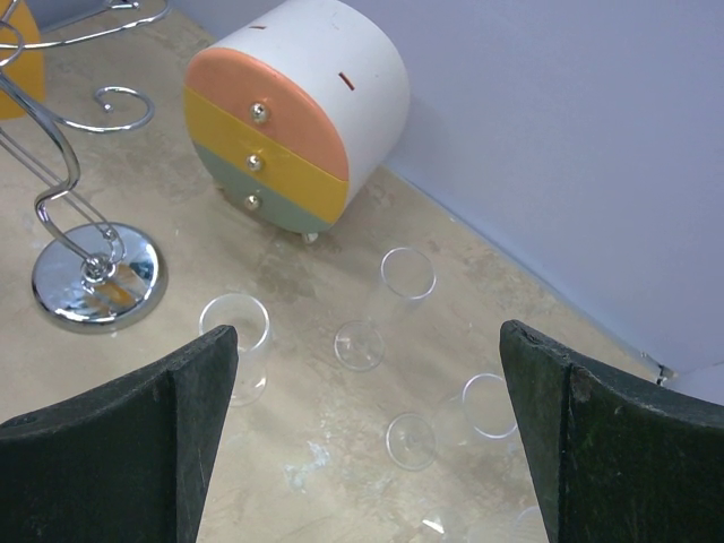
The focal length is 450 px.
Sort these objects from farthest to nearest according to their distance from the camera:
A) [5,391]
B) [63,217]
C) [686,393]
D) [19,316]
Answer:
1. [686,393]
2. [63,217]
3. [19,316]
4. [5,391]

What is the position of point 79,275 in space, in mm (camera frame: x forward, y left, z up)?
(524, 345, 2)

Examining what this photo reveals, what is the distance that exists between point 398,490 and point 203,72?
517 millimetres

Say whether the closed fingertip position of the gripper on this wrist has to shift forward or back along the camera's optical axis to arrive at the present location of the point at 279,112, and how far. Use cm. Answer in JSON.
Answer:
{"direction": "forward", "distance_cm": 30.9}

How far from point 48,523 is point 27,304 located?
1.880 feet

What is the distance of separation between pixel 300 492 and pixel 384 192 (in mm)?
457

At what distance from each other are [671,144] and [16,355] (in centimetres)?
77.9

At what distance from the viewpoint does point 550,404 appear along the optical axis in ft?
0.35

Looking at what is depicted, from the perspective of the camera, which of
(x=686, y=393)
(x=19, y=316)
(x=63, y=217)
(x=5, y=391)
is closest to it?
(x=5, y=391)

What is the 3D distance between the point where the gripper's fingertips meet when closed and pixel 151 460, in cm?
7.7

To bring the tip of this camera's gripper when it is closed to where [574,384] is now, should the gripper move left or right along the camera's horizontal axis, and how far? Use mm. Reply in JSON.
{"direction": "right", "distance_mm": 45}

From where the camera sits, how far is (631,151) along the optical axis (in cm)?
53.5

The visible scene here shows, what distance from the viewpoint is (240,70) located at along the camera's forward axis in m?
0.44

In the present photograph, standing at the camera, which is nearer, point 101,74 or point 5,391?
point 5,391

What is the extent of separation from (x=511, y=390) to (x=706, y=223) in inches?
21.90

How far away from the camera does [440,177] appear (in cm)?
72.8

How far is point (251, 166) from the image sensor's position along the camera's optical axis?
51.9 centimetres

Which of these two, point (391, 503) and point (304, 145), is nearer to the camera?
point (304, 145)

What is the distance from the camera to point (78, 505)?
6.9cm

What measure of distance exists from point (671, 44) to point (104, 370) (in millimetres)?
703

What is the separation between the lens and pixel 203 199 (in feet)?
2.10

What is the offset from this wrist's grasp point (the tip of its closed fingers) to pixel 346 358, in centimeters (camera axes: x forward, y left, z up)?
(43.2, 2.9, -8.9)

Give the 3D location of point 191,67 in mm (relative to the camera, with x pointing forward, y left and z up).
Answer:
(475, 192, 227)

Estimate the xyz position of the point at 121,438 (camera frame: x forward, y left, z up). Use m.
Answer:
(0.080, 0.045, -0.029)

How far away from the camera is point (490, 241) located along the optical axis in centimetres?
73.6

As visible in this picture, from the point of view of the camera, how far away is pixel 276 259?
2.045 feet

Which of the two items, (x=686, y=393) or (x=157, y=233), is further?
(x=686, y=393)
